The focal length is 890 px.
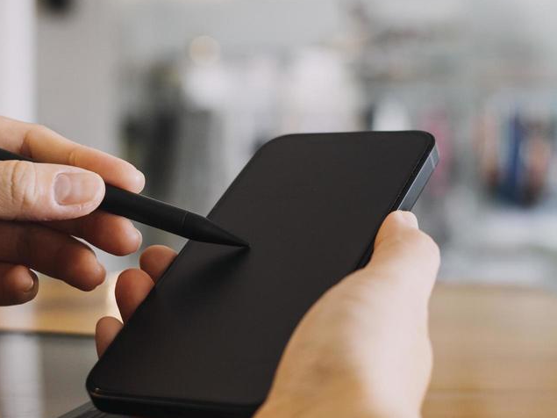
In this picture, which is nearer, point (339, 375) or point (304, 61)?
point (339, 375)

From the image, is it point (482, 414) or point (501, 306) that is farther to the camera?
point (501, 306)

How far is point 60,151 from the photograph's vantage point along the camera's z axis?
632 millimetres

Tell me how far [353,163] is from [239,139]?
11.1 feet

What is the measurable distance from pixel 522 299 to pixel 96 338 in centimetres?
61

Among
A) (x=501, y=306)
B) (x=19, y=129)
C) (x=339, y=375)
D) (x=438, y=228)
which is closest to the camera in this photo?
(x=339, y=375)

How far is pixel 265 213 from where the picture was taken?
20.4 inches

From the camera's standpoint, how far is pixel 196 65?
12.7 feet

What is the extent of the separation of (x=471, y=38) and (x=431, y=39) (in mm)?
167

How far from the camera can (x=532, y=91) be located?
12.6 feet

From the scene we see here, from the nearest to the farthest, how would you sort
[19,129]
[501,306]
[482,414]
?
1. [482,414]
2. [19,129]
3. [501,306]

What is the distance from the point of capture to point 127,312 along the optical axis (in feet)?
1.59

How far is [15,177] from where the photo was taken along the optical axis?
0.51 meters

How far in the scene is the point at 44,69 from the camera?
13.7ft

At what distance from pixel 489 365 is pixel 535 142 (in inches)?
132

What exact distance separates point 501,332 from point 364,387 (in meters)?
0.52

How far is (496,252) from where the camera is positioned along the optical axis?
3.83 metres

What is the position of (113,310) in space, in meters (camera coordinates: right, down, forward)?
(-0.15, 0.09, 0.82)

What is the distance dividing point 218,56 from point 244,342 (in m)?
3.57

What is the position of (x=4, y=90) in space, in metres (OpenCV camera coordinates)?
(-0.76, -0.33, 2.45)

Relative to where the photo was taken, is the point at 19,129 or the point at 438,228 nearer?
the point at 19,129

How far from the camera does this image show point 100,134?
13.3ft

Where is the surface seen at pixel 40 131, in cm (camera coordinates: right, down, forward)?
(-18, -6, 66)
